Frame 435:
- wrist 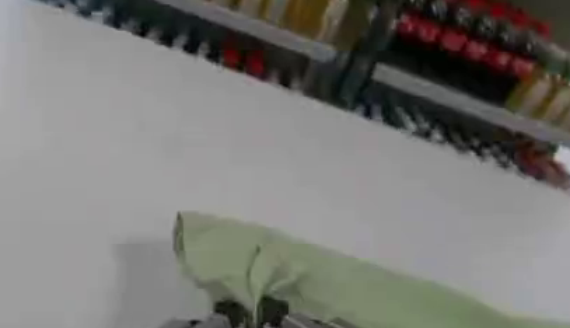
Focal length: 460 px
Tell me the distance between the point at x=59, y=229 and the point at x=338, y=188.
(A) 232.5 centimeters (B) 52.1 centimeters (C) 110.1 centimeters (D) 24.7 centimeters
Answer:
(D) 24.7 centimeters
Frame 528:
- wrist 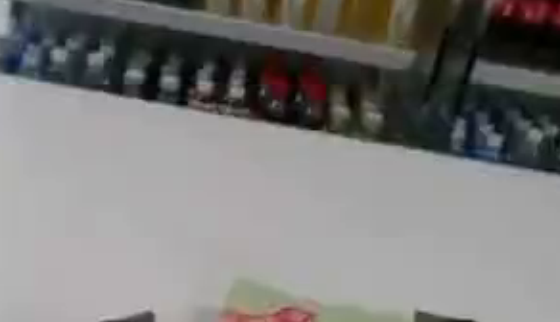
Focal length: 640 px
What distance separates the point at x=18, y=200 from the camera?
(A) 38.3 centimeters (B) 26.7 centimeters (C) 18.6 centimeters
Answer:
(A) 38.3 centimeters
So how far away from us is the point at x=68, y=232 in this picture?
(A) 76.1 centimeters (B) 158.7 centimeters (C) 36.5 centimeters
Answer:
(C) 36.5 centimeters
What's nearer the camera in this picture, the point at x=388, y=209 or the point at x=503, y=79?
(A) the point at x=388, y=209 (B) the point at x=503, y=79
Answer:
(A) the point at x=388, y=209
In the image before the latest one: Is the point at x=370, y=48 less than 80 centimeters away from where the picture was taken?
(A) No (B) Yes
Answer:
(A) No
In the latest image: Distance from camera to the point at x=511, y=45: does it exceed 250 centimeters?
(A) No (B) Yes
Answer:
(A) No
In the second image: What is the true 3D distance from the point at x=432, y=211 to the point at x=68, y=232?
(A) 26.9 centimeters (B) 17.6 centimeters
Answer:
(A) 26.9 centimeters
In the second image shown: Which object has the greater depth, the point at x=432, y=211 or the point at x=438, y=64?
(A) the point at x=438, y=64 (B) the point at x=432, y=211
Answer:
(A) the point at x=438, y=64
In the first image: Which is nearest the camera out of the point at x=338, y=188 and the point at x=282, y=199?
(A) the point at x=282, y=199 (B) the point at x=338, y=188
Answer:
(A) the point at x=282, y=199
